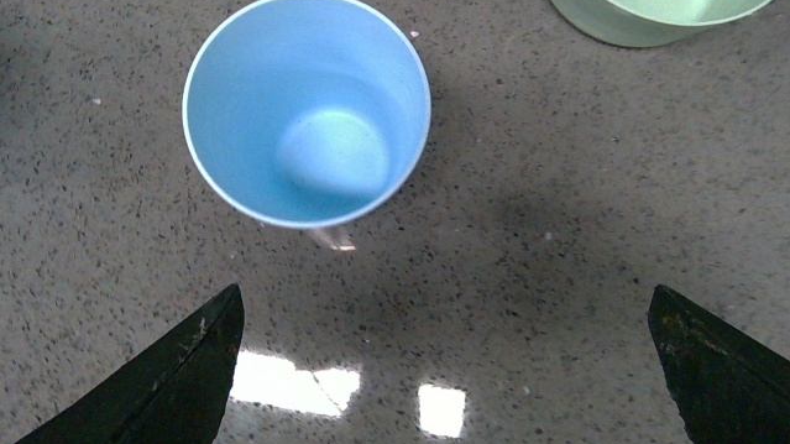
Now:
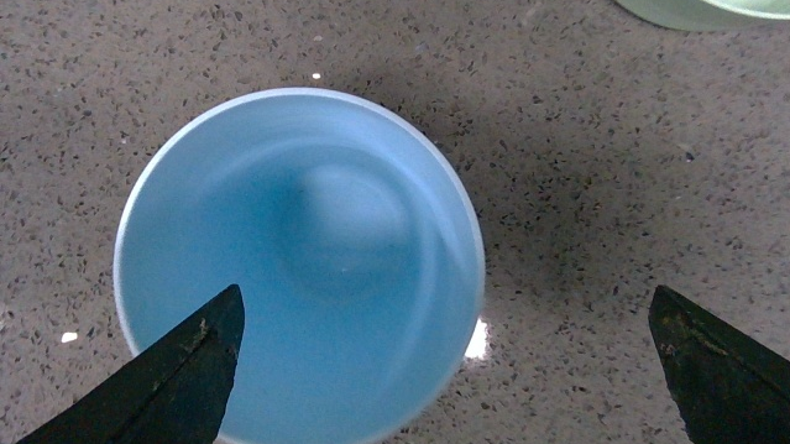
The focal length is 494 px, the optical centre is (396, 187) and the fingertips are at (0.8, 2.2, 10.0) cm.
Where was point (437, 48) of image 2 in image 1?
[427, 35]
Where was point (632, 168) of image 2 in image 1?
[569, 142]
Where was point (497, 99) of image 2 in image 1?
[469, 77]
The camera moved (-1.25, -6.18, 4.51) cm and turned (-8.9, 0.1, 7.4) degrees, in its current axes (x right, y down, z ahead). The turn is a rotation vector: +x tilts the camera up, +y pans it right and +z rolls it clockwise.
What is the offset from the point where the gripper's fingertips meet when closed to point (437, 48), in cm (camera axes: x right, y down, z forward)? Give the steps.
In image 1: (427, 35)
Lens distortion: small
Without the rotation = (427, 35) rotated by (8.9, -0.1, -7.4) degrees = (402, -57)
Disparity in y = -57 - 48 = -105 px
Pixels from centre = -57 - 187 = -244 px
Depth = (focal length * move down - pixels from centre * move ahead) / disparity = (494 * (-6.18) - (-244) * 4.51) / (-105) = (-3052.92 - (-1100.44)) / (-105) = -1952.48 / (-105) = 18.6 cm
Right of the camera = (x - centre x) * depth / focal length = (437 - 396) * 18.6 / 494 = 1.5 cm
Down from the camera = (y - centre y) * depth / focal length = (48 - 187) * 18.6 / 494 = -5.2 cm
From the fingertips = (right, down, depth) - fingertips = (1.5, -5.2, 18.6) - (0.8, 2.2, 10.0) = (0.7, -7.4, 8.6) cm
Between the fingers? no
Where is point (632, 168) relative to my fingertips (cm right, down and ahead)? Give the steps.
In image 1: (569, 142)
Lens distortion: small
Without the rotation = (569, 142) rotated by (8.9, -0.1, -7.4) degrees = (561, 40)
Disparity in y = 40 - 168 = -128 px
Pixels from centre = 40 - 187 = -147 px
Depth = (focal length * move down - pixels from centre * move ahead) / disparity = (494 * (-6.18) - (-147) * 4.51) / (-128) = (-3052.92 - (-662.97)) / (-128) = -2389.95 / (-128) = 18.7 cm
Right of the camera = (x - centre x) * depth / focal length = (632 - 396) * 18.7 / 494 = 8.9 cm
Down from the camera = (y - centre y) * depth / focal length = (168 - 187) * 18.7 / 494 = -0.7 cm
From the fingertips = (right, down, depth) - fingertips = (8.9, -0.7, 18.7) - (0.8, 2.2, 10.0) = (8.1, -2.9, 8.7) cm
Between the fingers? no
